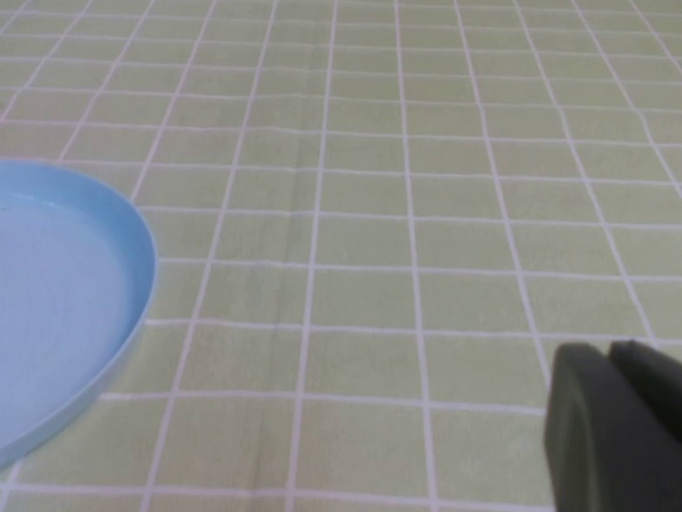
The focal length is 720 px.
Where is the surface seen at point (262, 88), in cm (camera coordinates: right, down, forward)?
(-5.4, -11.4, 49.1)

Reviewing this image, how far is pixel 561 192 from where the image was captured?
403 mm

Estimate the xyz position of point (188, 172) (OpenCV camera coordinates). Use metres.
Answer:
(-0.087, -0.048, 0.411)

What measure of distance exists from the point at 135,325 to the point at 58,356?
3.4 centimetres

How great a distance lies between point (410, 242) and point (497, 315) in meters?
0.064

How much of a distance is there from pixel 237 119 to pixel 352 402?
0.773 ft

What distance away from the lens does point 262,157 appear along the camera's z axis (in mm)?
425

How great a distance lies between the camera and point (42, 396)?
28.3 centimetres

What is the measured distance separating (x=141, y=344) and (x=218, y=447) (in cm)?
6.5

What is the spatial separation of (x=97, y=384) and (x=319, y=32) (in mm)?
367

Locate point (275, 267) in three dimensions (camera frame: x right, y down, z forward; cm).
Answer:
(-3.2, 0.5, 34.9)

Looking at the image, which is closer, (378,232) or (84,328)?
(84,328)

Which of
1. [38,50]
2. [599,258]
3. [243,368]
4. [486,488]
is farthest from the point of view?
[38,50]

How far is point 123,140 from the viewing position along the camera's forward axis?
0.436 meters

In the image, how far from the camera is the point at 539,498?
256 mm

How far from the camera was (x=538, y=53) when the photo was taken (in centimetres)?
54.0

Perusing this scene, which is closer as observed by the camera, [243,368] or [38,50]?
[243,368]

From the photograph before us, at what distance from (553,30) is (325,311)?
14.32 inches

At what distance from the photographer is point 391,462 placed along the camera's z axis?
0.266m

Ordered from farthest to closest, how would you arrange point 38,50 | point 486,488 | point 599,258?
1. point 38,50
2. point 599,258
3. point 486,488

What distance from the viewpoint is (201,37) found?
1.809 feet

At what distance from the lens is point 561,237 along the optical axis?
372mm
